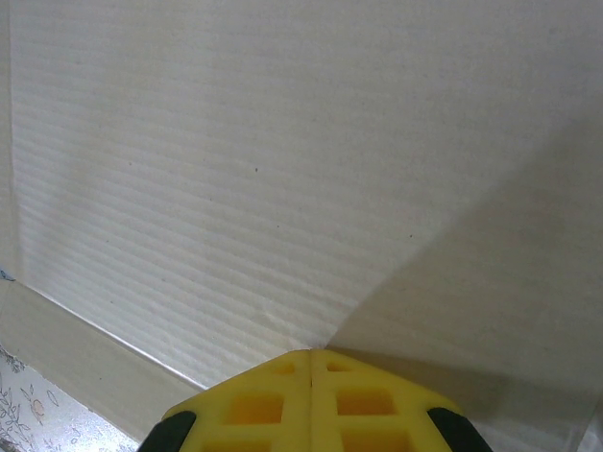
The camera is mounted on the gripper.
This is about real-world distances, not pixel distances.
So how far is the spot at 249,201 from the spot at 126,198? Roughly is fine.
The straight-line distance between the spot at 249,201 and the spot at 126,198 is 5cm.
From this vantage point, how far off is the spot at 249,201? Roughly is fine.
In camera coordinates, the spot at 249,201 has a depth of 10cm.
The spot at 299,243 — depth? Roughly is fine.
The distance from the camera to the spot at 299,243 is 9cm.
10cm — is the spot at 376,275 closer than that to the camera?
yes
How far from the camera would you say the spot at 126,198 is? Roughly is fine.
The spot at 126,198 is at a depth of 12cm.
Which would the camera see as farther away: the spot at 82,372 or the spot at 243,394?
As for the spot at 82,372 and the spot at 243,394, the farther away is the spot at 82,372.
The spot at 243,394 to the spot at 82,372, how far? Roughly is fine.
Taking depth into account, the spot at 243,394 and the spot at 82,372 are 11cm apart.
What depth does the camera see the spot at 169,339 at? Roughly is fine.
Relative to the camera, the spot at 169,339 sits at a depth of 12cm.
